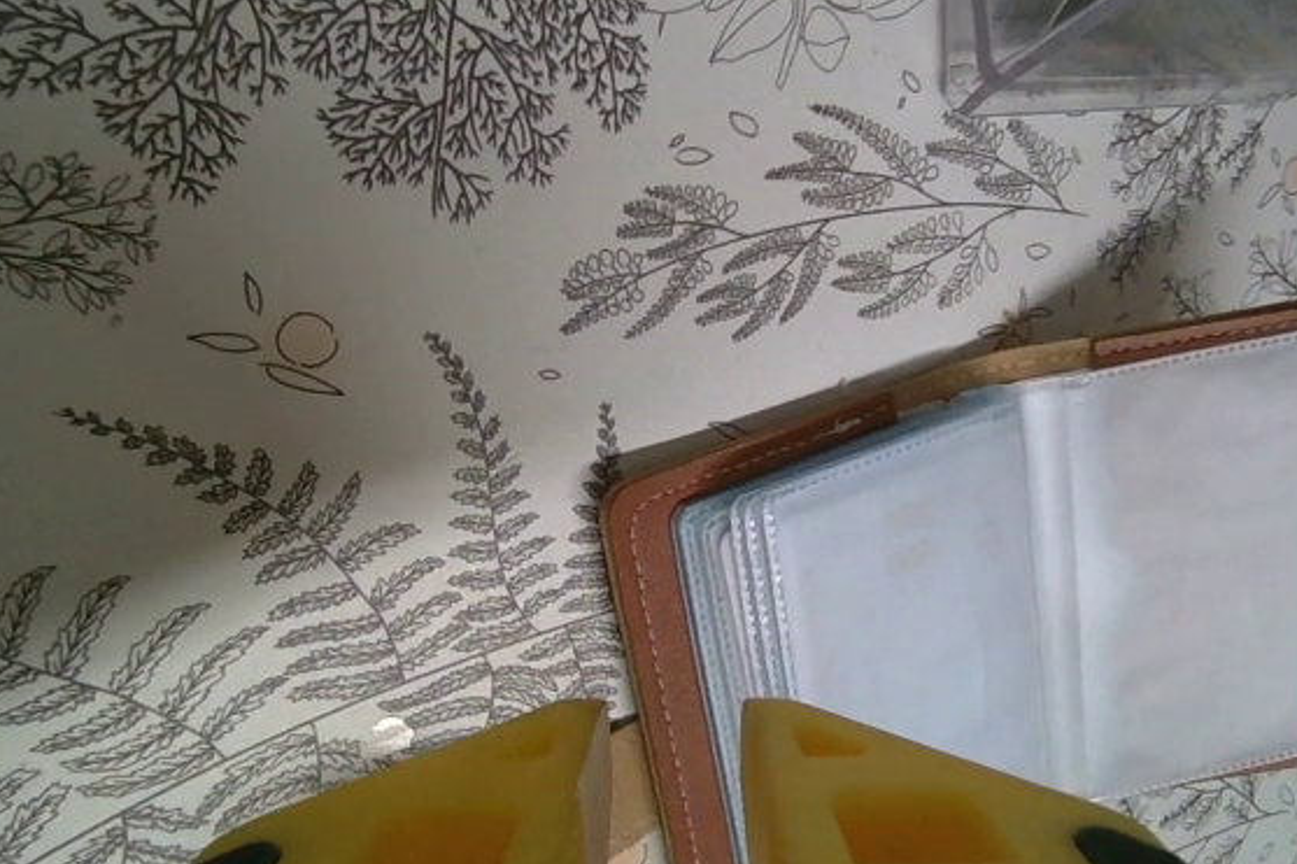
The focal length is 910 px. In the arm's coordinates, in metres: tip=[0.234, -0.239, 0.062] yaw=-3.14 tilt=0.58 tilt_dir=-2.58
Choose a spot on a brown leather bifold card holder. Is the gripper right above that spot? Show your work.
Brown leather bifold card holder: pixel (1083, 567)
Where the gripper would land: (517, 594)
Offset right in the picture ~ 0.109 m
Offset up in the picture ~ -0.011 m (measured parallel to the ground, though from here the point appears above the landing spot)
Picture right, in the arm's axes = (cos(yaw), sin(yaw)) = (cos(-3.14), sin(-3.14)) = (-1.000, -0.002)
Picture up, in the arm's axes = (-sin(yaw), cos(yaw)) = (0.002, -1.000)
Move = offset right * picture right + offset up * picture up = 0.109 * (-1.000, -0.002) + (-0.011) * (0.002, -1.000) = (-0.109, 0.011) m
New position = tip + move = (0.234, -0.239) + (-0.109, 0.011) = (0.125, -0.228) m
Distance to move = sqrt((-0.109)**2 + 0.011**2) = 0.110 m
Lined up (within 0.02 m)? 0.110 >= 0.02, so no
